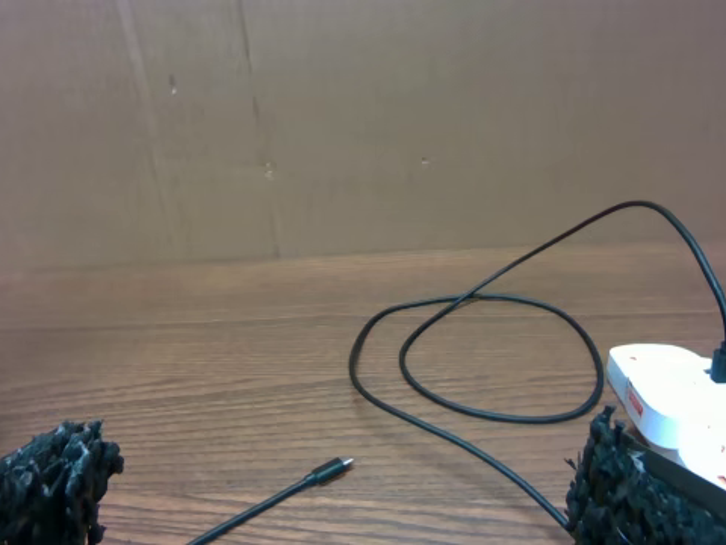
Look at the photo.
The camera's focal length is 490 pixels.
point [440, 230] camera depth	24.8 inches
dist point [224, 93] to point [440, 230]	12.3 inches
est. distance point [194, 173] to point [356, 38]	10.2 inches
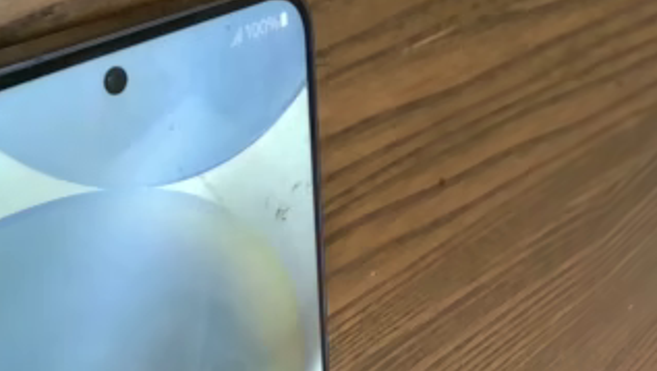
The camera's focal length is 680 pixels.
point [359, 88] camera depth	5.1 inches
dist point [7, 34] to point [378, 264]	3.7 inches
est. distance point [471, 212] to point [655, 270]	5.7 inches
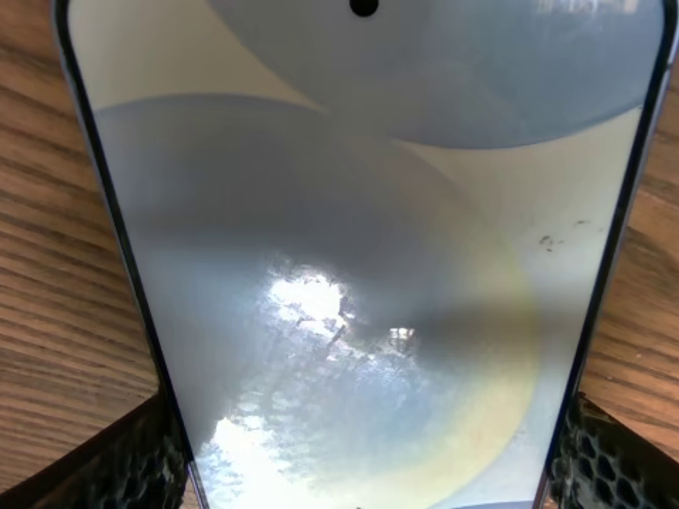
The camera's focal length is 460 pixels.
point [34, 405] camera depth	4.0 inches
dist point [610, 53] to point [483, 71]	0.7 inches
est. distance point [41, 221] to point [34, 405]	1.8 inches
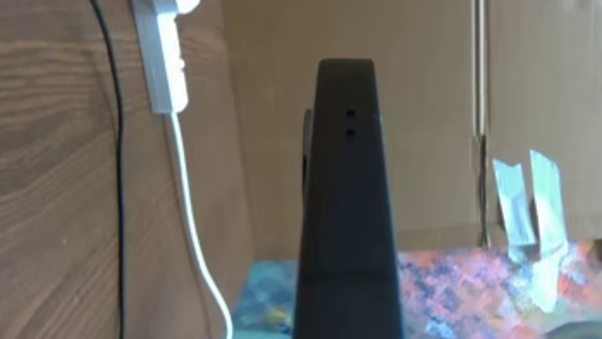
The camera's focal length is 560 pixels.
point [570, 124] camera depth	38.4 inches
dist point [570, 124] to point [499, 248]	10.5 inches
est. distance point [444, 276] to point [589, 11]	21.5 inches
